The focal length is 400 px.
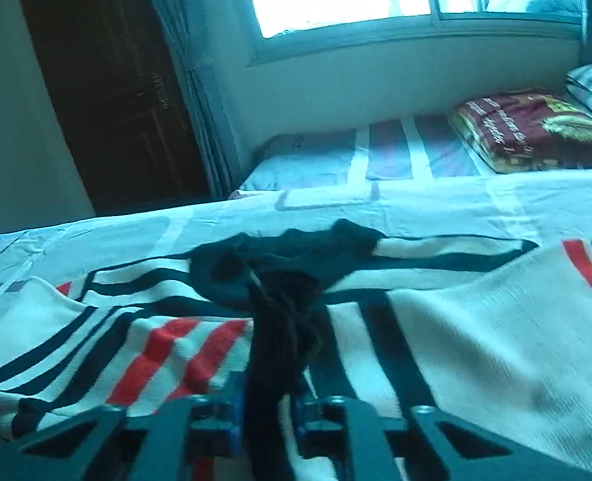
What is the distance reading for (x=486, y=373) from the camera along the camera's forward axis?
173 millimetres

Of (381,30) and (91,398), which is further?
(381,30)

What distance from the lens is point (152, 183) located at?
6.951 feet

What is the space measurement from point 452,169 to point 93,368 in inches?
45.20

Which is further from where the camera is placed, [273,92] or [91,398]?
[273,92]

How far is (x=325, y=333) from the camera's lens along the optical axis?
226 mm

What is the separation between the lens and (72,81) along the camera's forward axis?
6.191 ft

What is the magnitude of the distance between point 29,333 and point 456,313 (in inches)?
12.06

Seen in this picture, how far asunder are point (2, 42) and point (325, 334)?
8.257 feet

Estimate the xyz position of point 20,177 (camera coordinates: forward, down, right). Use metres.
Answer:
(1.833, -0.404, -1.521)

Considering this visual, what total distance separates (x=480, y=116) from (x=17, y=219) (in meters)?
2.234

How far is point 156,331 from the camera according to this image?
0.235 metres

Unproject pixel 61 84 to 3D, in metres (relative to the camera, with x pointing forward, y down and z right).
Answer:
(1.905, -0.950, -1.322)

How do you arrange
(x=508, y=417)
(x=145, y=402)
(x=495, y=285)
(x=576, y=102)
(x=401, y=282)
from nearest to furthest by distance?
1. (x=508, y=417)
2. (x=145, y=402)
3. (x=495, y=285)
4. (x=401, y=282)
5. (x=576, y=102)

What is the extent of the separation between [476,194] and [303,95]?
1543 millimetres

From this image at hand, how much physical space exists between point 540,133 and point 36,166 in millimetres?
2400

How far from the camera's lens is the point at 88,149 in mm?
2092

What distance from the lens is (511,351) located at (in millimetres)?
178

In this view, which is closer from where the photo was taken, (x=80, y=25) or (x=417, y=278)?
(x=417, y=278)

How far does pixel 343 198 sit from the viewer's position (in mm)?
397

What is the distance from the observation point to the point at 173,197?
2.133 meters

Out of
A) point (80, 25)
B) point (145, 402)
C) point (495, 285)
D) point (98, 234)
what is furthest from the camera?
point (80, 25)

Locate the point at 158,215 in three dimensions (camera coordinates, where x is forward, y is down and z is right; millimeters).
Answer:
(468, -33, -166)
